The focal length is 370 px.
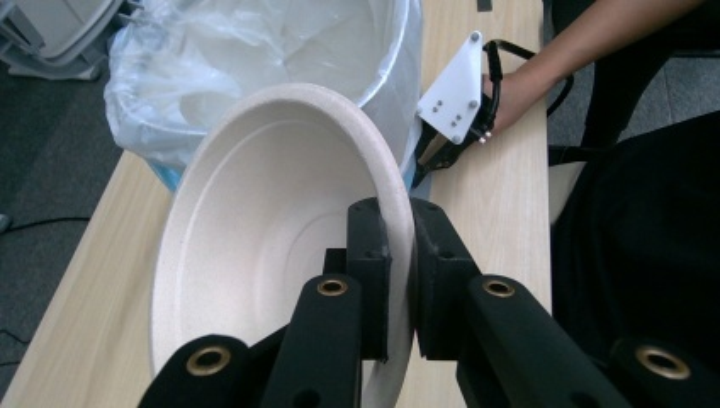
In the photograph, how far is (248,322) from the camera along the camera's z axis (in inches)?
7.58

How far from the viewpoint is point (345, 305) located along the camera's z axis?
0.07 m

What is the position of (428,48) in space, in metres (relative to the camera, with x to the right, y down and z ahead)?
(0.101, -0.230, 0.542)

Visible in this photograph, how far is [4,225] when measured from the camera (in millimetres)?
1415

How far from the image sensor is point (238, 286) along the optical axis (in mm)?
196

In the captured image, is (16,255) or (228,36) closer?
(228,36)

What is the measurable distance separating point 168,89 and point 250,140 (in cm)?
14.9

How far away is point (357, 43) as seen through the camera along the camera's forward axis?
1.169 feet

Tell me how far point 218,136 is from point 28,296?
1615 millimetres

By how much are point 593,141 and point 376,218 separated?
74.1 cm

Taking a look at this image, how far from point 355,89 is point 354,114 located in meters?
0.32

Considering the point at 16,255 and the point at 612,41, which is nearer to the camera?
the point at 612,41

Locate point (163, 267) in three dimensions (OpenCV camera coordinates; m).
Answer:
(-0.099, 0.032, 0.185)

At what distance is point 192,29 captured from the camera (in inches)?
12.09

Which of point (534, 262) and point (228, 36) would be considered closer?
point (228, 36)

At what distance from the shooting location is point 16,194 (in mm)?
1495

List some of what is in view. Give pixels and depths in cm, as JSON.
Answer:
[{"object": "pale bowl", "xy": [270, 247], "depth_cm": 20.0}]

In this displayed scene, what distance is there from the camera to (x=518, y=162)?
447 mm
